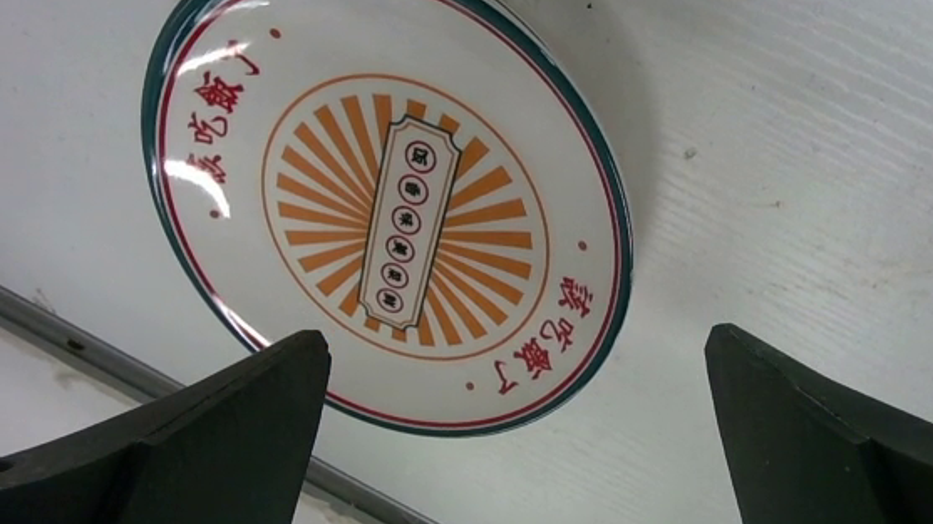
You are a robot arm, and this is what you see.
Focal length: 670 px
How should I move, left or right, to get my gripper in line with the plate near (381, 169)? Going by the photo, left.
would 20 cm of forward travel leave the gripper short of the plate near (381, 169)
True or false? false
